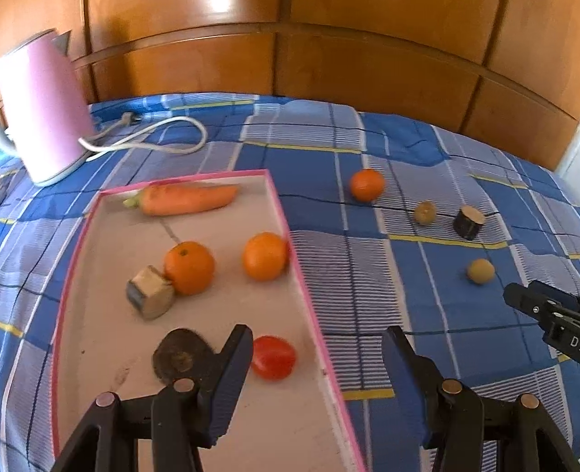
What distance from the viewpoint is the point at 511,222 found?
0.311 metres

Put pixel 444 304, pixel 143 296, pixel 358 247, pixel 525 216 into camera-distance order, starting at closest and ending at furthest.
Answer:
pixel 143 296 < pixel 444 304 < pixel 358 247 < pixel 525 216

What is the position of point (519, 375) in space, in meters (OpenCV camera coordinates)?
(0.199, 0.120, 0.160)

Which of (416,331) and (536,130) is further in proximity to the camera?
(536,130)

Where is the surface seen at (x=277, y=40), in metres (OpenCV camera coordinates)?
(-0.030, -0.334, 0.395)

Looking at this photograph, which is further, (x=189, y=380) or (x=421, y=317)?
(x=421, y=317)

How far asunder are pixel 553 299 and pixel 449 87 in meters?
0.468

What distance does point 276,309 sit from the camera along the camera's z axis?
20.5 cm

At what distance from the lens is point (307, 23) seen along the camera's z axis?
37.0 centimetres

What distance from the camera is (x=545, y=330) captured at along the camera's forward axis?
0.112 meters

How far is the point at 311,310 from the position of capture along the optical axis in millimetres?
177

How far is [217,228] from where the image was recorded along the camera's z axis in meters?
0.261

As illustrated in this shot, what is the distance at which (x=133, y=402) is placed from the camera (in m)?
0.068

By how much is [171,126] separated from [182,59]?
0.133 metres

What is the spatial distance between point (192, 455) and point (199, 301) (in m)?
0.165

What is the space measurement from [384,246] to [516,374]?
0.182 m

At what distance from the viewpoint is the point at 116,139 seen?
39.8cm

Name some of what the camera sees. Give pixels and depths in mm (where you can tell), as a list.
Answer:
- wooden panel wall (318,7)
- white cord (157,147)
- red tomato (272,358): 159 mm
- pink-rimmed tray (318,340): 163 mm
- pink kettle (40,107)
- carrot (181,199): 259 mm
